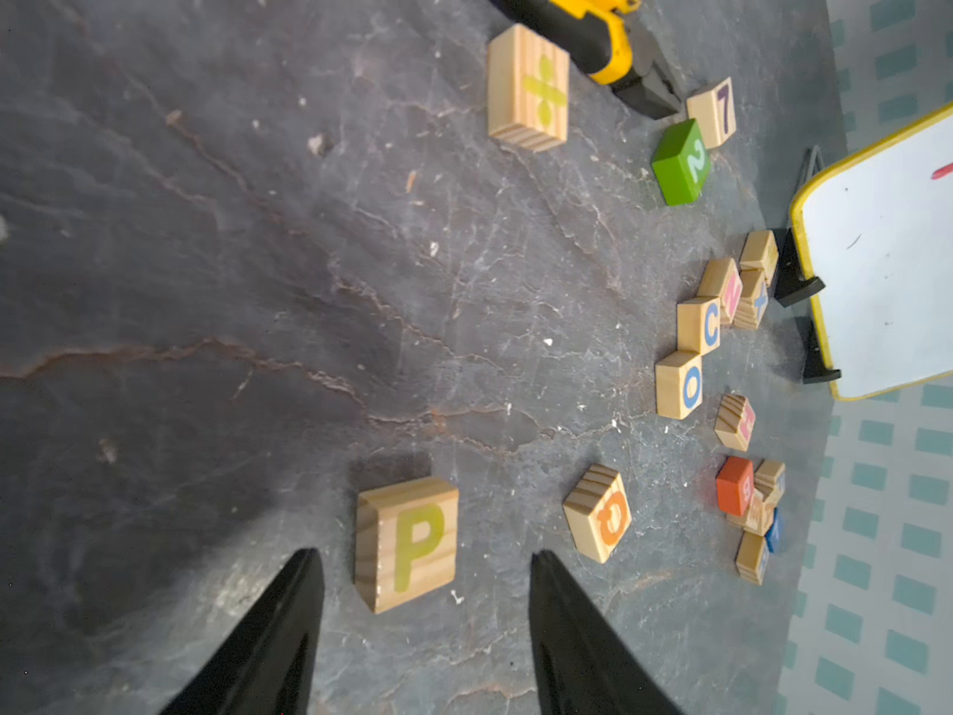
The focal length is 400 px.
Depth from the camera, the red cube @ (736, 475) as reference: is the wooden block @ (407, 515) farther or closer?
a. closer
b. farther
=> a
The wooden block @ (407, 515) stays put; if you carried the red cube @ (736, 475) there, would you move it right or left across the image?
a. left
b. right
=> a
